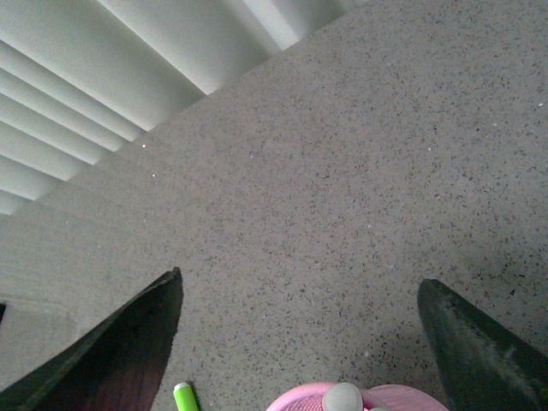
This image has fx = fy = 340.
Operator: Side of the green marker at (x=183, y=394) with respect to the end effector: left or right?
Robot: Left
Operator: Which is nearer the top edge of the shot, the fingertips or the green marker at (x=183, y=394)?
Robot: The fingertips
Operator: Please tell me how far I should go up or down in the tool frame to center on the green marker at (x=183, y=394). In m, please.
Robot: Down 0.212 m
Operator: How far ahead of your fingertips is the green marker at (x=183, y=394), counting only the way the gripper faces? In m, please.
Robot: ~0.096 m
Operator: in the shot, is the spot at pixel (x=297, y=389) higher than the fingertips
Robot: No
